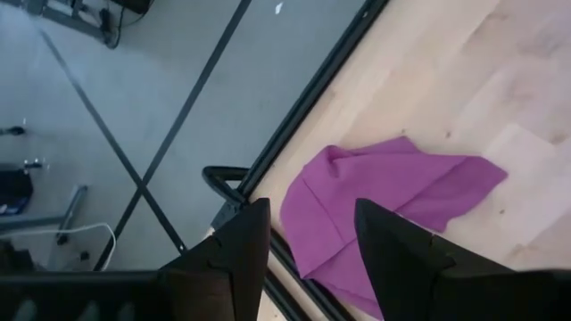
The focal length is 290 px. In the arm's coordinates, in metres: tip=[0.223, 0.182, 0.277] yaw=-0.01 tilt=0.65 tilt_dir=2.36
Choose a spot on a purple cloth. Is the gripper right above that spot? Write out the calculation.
Purple cloth: pixel (429, 186)
Where the gripper would land: (404, 196)
Error right in the picture ≈ 0.027 m
Error up in the picture ≈ 0.011 m
Picture right, in the arm's axes = (cos(yaw), sin(yaw)) = (cos(-0.01), sin(-0.01)) = (1.000, -0.010)
Picture up, in the arm's axes = (-sin(yaw), cos(yaw)) = (0.010, 1.000)
Move = error right × picture right + error up × picture up = 0.027 × (1.000, -0.010) + 0.011 × (0.010, 1.000) = (0.027, 0.011) m
New position = tip + move = (0.223, 0.182) + (0.027, 0.011) = (0.250, 0.193) m
Length of the move = √(0.027² + 0.011²) = 0.029 m
Lined up (within 0.02 m)? 0.029 ≥ 0.02, so no
